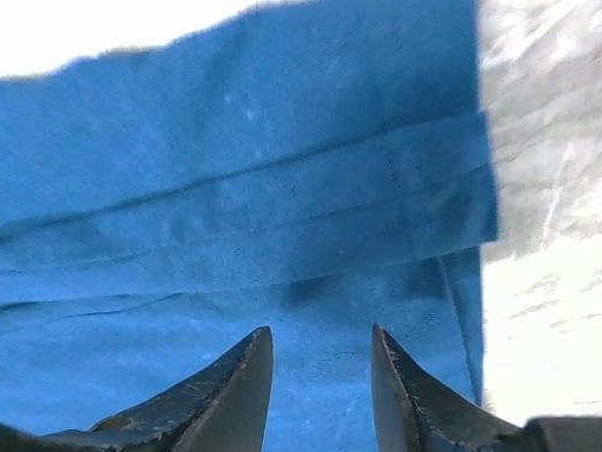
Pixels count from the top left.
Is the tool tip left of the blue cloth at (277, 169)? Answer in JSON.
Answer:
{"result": false}
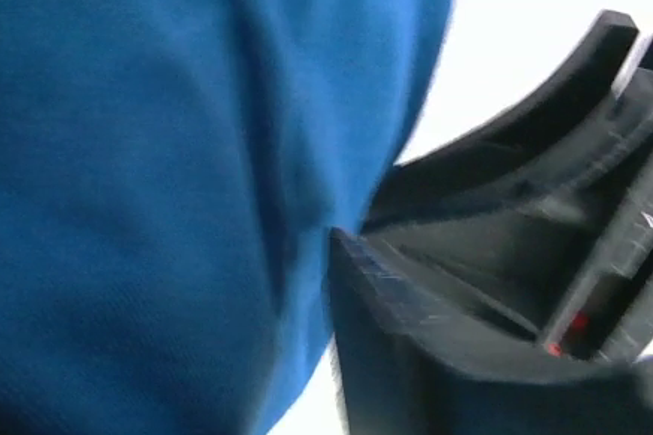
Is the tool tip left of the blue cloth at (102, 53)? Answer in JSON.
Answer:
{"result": false}
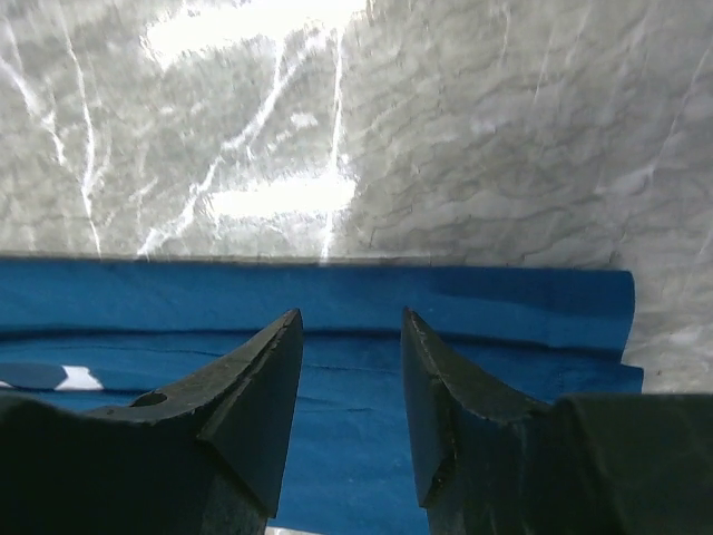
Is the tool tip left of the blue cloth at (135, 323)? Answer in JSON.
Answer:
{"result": false}
